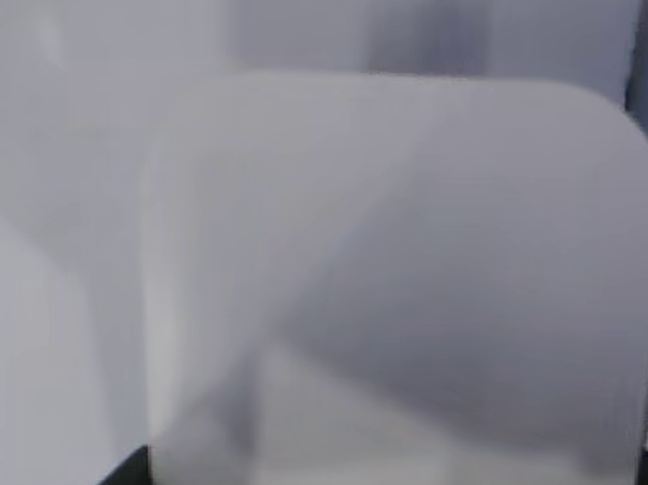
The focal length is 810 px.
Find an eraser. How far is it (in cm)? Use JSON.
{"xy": [404, 284], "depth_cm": 9.5}
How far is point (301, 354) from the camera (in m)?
0.097
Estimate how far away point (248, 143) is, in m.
0.091
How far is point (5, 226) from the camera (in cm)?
16.0
